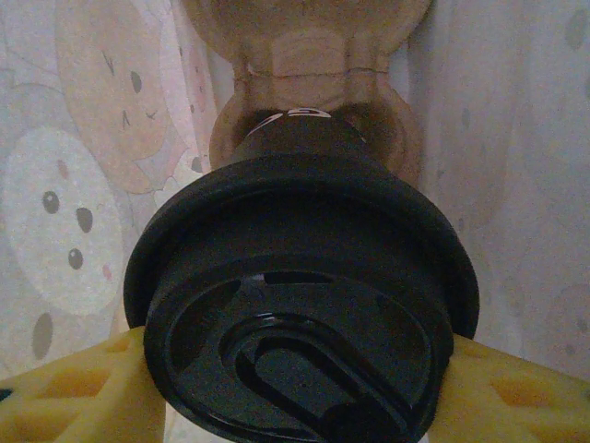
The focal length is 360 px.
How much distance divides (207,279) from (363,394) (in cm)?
4.4

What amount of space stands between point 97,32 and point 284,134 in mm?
147

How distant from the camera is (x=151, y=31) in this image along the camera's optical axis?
0.193m

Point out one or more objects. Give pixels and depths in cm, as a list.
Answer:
- takeout coffee (303, 314): 7.4 cm
- brown pulp carrier (310, 55): 16.1 cm

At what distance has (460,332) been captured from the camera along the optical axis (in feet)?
0.296

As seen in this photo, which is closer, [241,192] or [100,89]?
[241,192]

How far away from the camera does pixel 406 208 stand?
0.242 feet

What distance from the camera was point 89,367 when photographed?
7.2cm

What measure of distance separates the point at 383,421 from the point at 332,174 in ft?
0.193

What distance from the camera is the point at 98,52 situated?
19.9cm

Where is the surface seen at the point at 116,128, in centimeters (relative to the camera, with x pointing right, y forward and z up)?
(-10.8, 22.0, 5.7)

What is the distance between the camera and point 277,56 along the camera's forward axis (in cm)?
16.0

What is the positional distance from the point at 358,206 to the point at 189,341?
0.151 feet

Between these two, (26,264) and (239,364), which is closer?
(239,364)

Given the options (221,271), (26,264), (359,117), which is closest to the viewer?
(221,271)

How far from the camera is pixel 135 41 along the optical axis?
196mm

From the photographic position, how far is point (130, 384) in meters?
0.072

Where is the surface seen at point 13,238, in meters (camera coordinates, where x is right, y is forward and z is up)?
(-0.204, 0.262, -0.012)
